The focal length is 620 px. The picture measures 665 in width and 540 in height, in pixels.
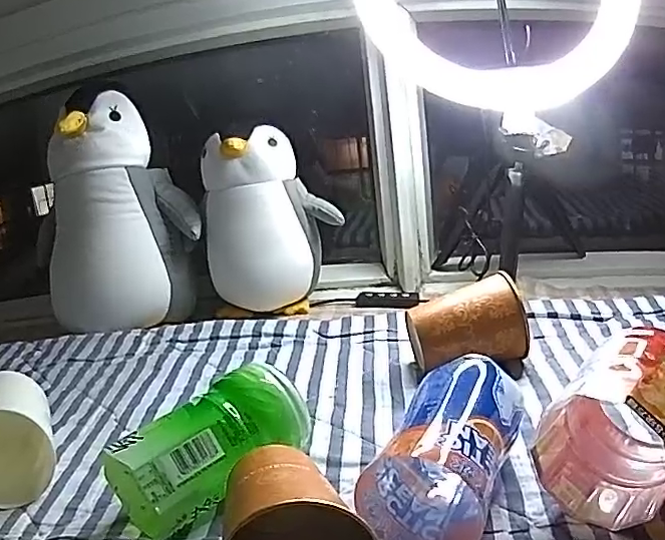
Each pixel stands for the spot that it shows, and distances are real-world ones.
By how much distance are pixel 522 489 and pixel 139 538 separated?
9.19 inches

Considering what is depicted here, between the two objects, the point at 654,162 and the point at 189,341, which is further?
the point at 654,162

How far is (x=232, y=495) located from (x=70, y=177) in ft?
1.643

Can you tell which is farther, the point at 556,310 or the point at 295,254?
the point at 295,254

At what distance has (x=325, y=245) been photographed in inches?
31.18

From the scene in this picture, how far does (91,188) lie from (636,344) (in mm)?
567

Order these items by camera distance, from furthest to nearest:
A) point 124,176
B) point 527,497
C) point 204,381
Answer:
point 124,176 > point 204,381 > point 527,497

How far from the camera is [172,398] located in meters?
0.506

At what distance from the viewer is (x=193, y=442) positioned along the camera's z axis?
33.6cm

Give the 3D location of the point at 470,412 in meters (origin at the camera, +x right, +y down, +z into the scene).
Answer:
(0.074, 0.075, 0.317)

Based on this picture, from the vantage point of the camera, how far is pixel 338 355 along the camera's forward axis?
55.2cm

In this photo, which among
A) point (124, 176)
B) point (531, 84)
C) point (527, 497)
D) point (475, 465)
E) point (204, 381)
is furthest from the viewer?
point (124, 176)

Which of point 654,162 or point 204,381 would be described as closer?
point 204,381

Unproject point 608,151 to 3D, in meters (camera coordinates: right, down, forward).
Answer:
(0.342, -0.160, 0.717)

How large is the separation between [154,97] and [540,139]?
0.471 metres

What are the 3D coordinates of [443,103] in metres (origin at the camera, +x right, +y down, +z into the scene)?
(0.130, -0.201, 0.712)

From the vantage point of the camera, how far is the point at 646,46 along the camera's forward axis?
0.667 metres

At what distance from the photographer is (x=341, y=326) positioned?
607 millimetres

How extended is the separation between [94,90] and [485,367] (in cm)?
54.2

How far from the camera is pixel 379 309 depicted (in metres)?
0.701

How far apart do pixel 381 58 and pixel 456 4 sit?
0.107 m

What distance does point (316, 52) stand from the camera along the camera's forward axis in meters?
0.725

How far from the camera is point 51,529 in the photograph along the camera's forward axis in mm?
346
